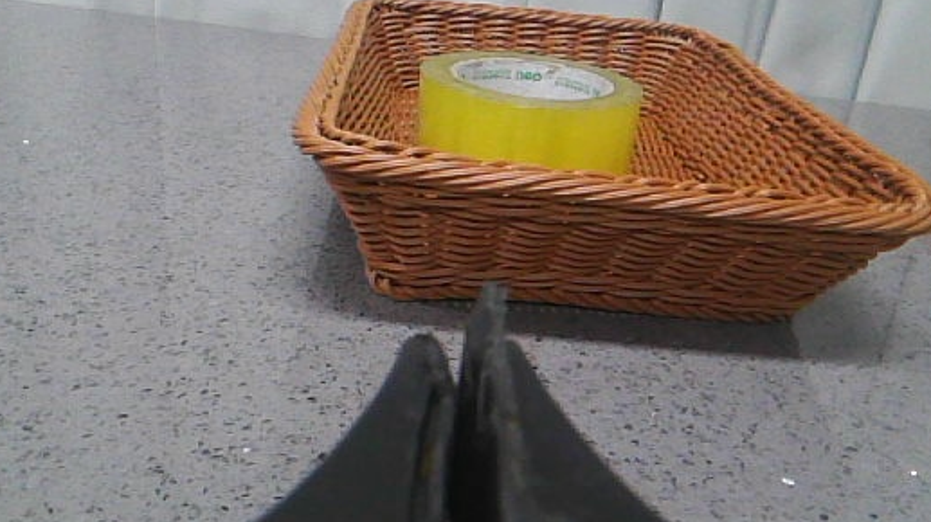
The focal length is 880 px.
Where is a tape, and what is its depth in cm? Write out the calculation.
Pixel: (517, 107)
Edges: (420, 95), (637, 123)
Apparent span = sqrt((637 - 420)^2 + (123 - 95)^2) = 219 px
Actual span ≈ 10.3 cm
Distance from the camera = focal length * actual span / apparent span = 880 * 10.3 / 219 = 41.4 cm
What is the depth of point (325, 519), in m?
0.074
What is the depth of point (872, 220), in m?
0.304
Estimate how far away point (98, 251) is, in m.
0.351
